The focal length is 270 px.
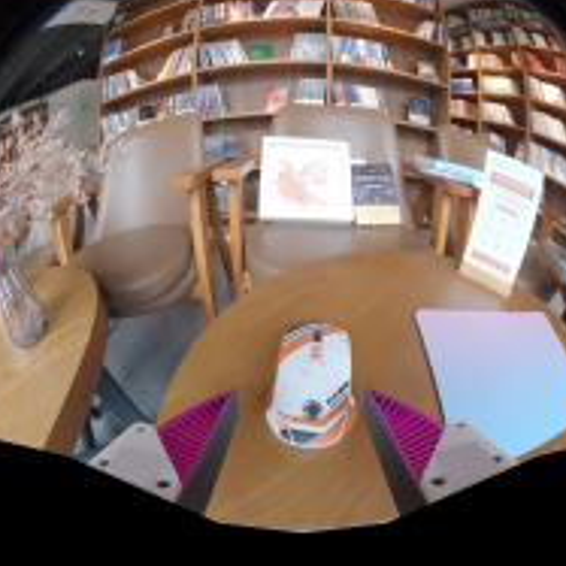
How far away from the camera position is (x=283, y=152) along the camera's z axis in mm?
766

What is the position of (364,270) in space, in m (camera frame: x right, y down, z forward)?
(0.118, -0.018, 0.372)

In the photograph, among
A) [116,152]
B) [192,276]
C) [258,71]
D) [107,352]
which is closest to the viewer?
[192,276]

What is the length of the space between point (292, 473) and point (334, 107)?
1002 millimetres

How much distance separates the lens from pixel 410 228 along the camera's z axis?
2.480 feet

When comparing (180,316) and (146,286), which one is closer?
(146,286)

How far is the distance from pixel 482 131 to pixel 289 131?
2732 millimetres

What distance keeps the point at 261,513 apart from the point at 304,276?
29.0 cm

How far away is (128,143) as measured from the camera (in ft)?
2.574

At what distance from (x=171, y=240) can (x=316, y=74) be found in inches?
64.48

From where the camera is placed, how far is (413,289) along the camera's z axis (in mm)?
333

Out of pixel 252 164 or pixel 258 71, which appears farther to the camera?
pixel 258 71

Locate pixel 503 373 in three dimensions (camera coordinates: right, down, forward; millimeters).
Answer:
(238, 97, 197)

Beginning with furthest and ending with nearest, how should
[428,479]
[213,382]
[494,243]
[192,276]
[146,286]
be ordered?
[192,276]
[146,286]
[494,243]
[213,382]
[428,479]

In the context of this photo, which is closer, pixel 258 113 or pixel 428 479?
pixel 428 479

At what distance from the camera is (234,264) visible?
0.748 metres

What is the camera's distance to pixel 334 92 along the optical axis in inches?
52.20

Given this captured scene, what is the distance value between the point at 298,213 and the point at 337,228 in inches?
5.13

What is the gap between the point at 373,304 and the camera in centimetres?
31.0

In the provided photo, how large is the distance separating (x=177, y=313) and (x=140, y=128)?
2.640 ft

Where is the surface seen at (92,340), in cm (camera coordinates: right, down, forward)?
(-24.7, 7.0, 26.6)

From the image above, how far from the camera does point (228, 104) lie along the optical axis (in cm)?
157.0

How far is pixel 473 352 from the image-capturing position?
22.9 cm
